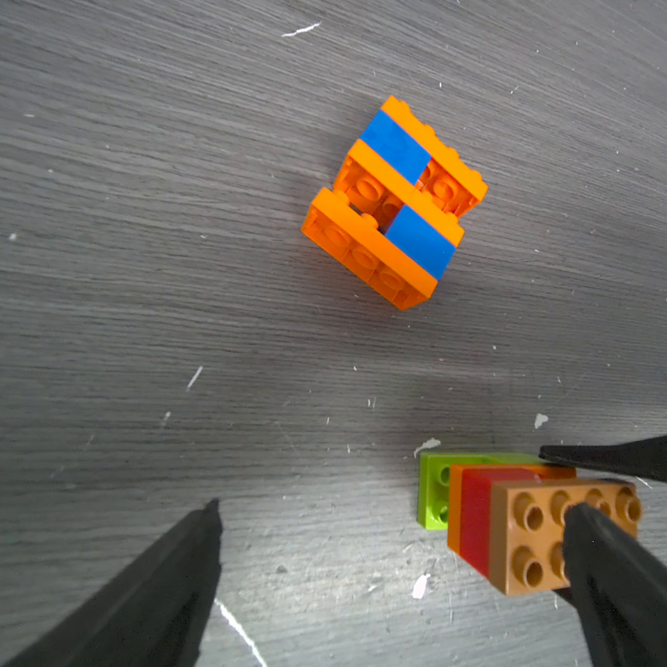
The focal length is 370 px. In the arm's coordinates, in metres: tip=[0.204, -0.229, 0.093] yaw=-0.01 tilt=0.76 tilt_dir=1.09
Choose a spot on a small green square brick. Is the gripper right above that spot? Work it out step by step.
Small green square brick: at (434, 471)
Going straight down, the gripper lands at: (312, 476)
Offset right in the picture ≈ 0.056 m
Offset up in the picture ≈ 0.001 m
Picture right, in the arm's axes = (cos(yaw), sin(yaw)) = (cos(-0.01), sin(-0.01)) = (1.000, -0.010)
Picture up, in the arm's axes = (-sin(yaw), cos(yaw)) = (0.010, 1.000)
Move = offset right × picture right + offset up × picture up = 0.056 × (1.000, -0.010) + 0.001 × (0.010, 1.000) = (0.056, 0.000) m
Goal = tip + move = (0.204, -0.229) + (0.056, 0.000) = (0.260, -0.229) m
Length of the move = √(0.056² + 0.000²) = 0.056 m
Lined up (within 0.02 m)? 0.056 ≥ 0.02, so no
